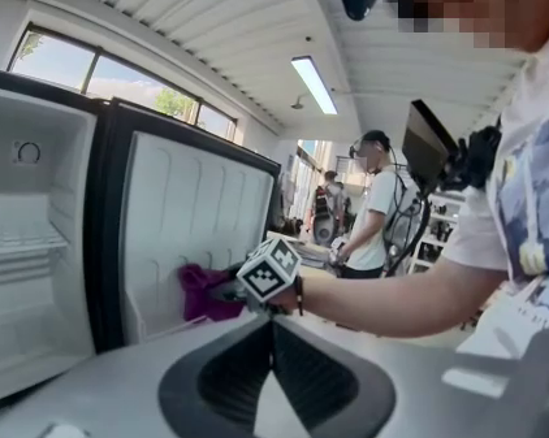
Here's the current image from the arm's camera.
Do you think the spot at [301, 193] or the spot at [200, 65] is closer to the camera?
spot at [200, 65]
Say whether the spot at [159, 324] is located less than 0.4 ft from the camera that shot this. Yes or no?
No
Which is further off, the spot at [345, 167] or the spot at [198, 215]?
spot at [345, 167]
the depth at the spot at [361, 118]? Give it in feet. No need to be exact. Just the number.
10
